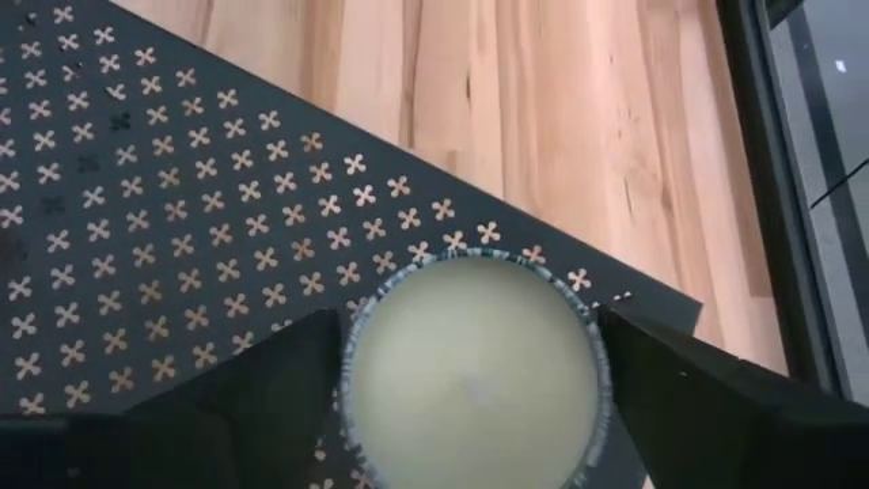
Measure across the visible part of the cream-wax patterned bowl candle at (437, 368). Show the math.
True size ≈ 5.7 cm
Endpoints: (342, 368), (608, 368)
Size in the image = 608 - 342 = 266 px
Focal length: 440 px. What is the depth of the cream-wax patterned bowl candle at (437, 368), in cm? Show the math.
Depth = focal length * true size / size in the image = 440 * 5.7 / 266 = 9.4 cm
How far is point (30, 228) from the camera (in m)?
0.129
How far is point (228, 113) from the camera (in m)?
0.143
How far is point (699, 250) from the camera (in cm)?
29.4
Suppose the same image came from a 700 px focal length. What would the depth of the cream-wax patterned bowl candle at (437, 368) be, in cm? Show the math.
Depth = focal length * true size / size in the image = 700 * 5.7 / 266 = 15.0 cm
